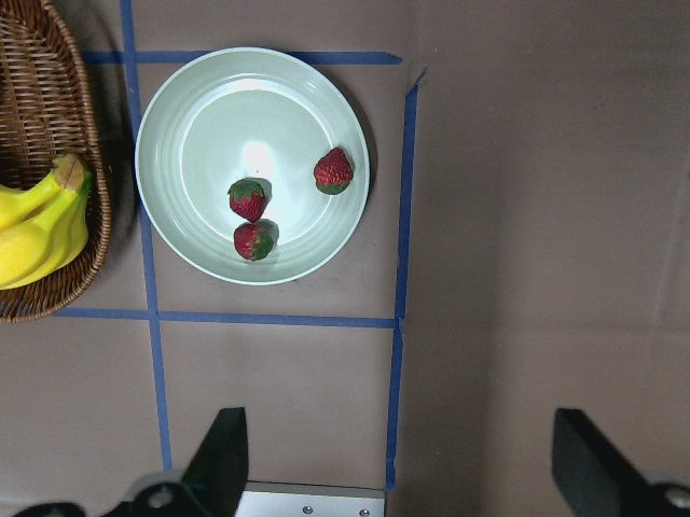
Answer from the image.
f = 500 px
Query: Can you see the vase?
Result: Nope
Query: Check whether the camera can see a plate.
Result: Yep
